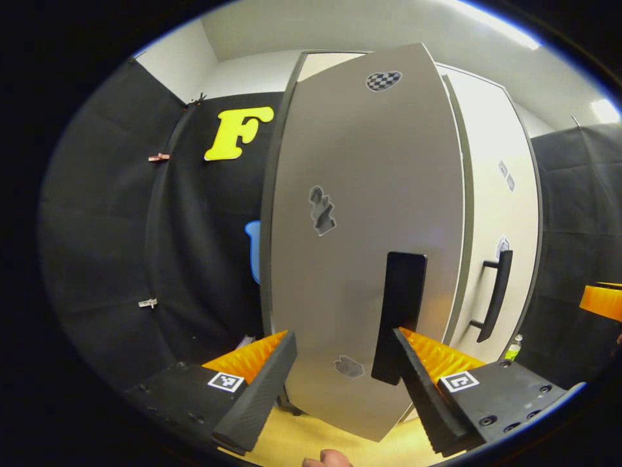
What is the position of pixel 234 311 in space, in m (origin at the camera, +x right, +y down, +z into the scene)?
(-0.349, 0.377, 0.810)

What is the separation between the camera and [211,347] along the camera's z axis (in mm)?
786

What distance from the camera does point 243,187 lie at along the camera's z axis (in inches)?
32.04

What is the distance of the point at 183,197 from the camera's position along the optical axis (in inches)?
31.10

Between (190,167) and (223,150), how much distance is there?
0.596 feet

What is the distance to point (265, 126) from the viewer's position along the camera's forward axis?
2.678 ft

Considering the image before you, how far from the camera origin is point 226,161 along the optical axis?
0.810 m

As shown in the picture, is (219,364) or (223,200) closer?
(219,364)

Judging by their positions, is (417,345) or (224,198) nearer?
(417,345)

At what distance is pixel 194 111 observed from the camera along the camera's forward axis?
79.5 cm

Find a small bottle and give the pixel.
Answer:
[514,348]

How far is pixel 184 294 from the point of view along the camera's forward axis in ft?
2.568

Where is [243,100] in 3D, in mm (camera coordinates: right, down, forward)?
(-387, -768, 820)

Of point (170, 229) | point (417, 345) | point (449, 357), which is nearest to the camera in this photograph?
point (449, 357)

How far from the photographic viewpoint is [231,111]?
812mm

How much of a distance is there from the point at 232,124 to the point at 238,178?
325 mm

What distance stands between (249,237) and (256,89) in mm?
884

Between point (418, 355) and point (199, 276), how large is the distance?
2.975 ft
